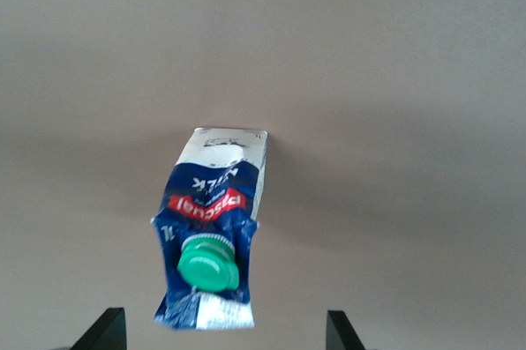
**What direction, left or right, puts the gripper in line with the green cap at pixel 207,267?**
Left.

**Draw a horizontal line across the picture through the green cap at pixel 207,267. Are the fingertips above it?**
No.

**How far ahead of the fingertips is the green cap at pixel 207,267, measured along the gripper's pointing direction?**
0.029 m.

